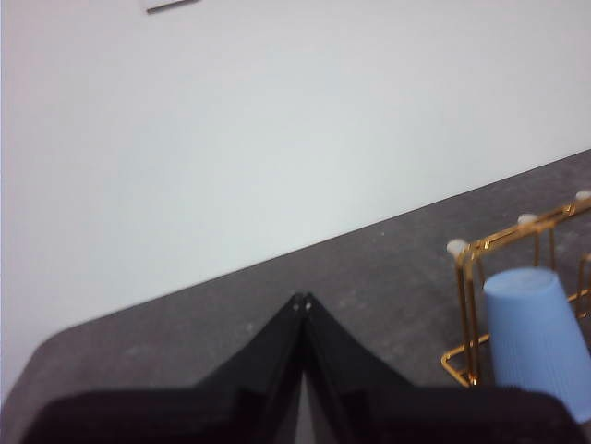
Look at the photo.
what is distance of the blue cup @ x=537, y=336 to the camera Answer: Estimated at 322 mm.
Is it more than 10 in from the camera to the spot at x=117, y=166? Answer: yes
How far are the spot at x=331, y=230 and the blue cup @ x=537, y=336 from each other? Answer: I get 525 mm.
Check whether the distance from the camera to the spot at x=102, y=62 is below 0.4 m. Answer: no
